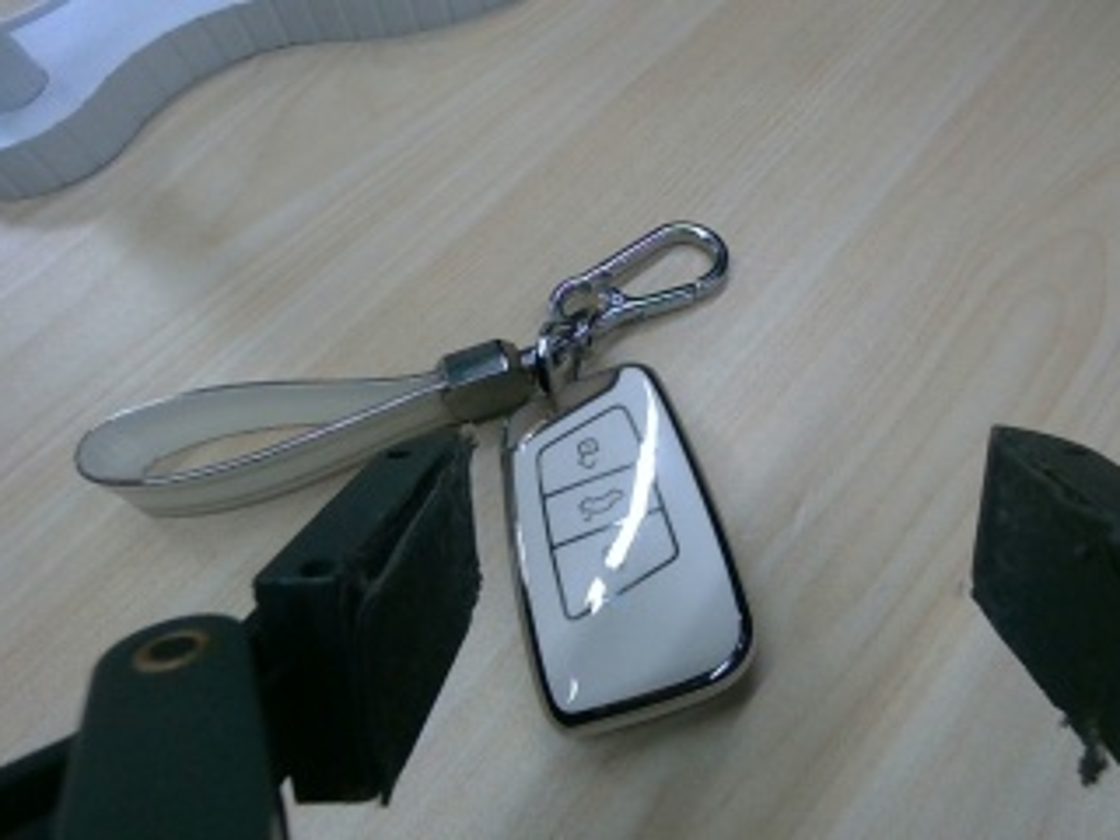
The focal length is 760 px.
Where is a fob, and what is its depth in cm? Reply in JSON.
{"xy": [635, 610], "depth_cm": 13.2}
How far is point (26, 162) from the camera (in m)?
0.199
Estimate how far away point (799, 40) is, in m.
0.224
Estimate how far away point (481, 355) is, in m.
0.157
